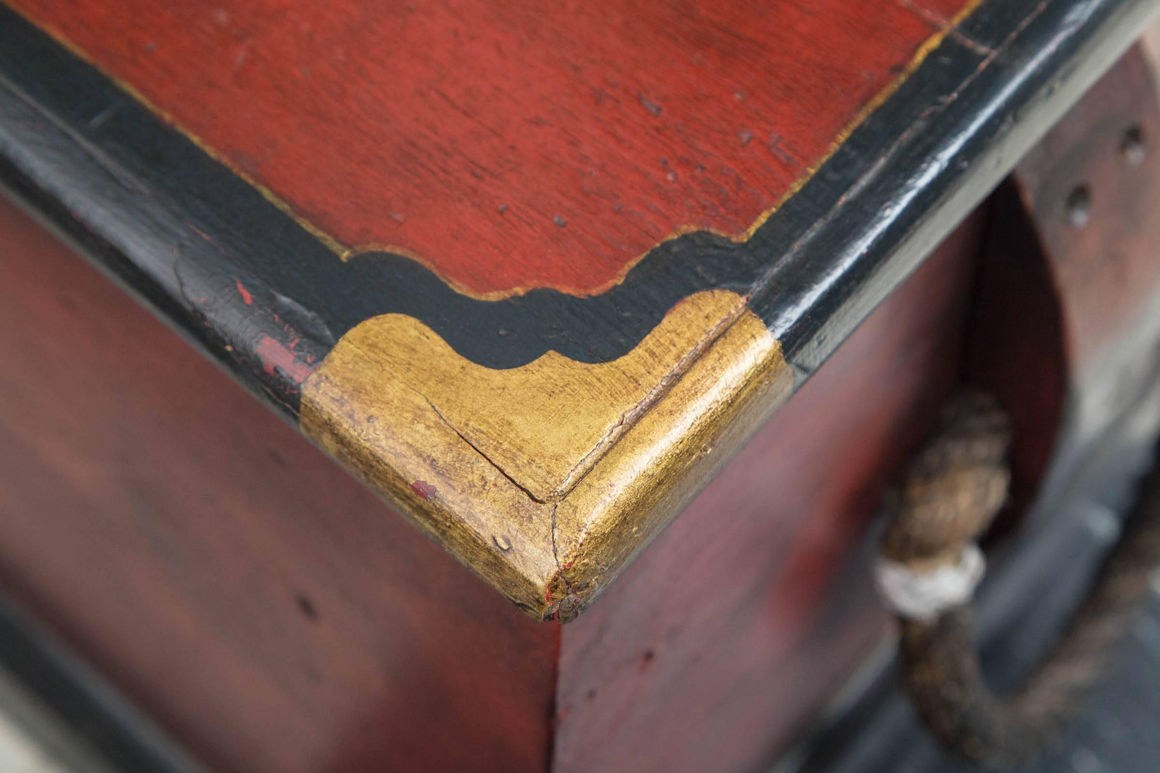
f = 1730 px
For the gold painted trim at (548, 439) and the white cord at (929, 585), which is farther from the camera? The more distant is the white cord.
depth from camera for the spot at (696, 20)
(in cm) About 38.8 cm from the camera.
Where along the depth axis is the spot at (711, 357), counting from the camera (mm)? 342 mm.
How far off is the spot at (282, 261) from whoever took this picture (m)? The depth is 0.359 m.
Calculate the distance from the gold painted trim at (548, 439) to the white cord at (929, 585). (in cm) It's about 20.1 cm.
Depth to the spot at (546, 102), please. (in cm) Looks like 37.7 cm.
